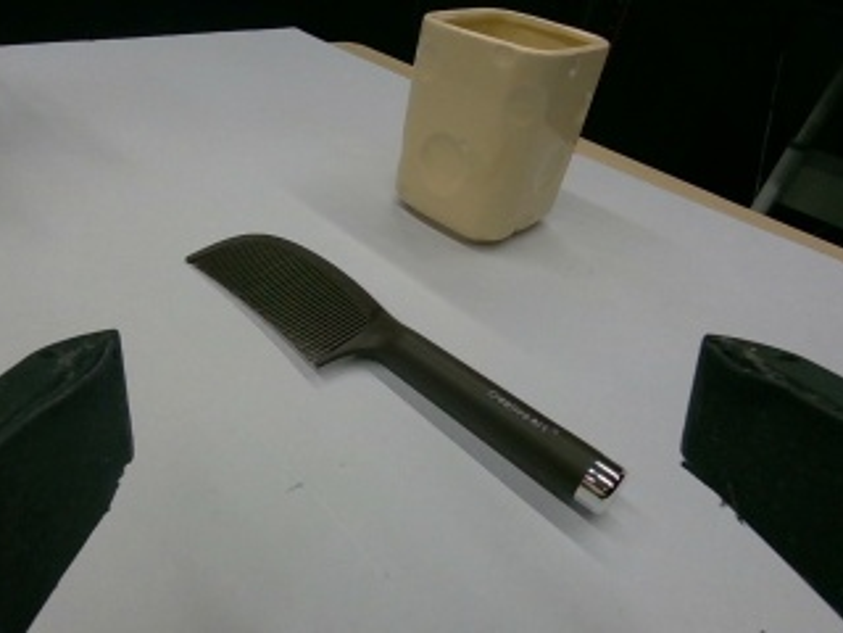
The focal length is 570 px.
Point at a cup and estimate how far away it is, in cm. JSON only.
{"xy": [507, 67], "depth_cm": 26.9}
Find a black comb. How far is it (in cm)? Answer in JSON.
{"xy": [299, 291], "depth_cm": 26.9}
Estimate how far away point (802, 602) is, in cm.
18.3
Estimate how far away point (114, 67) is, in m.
0.52
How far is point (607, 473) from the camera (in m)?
0.19
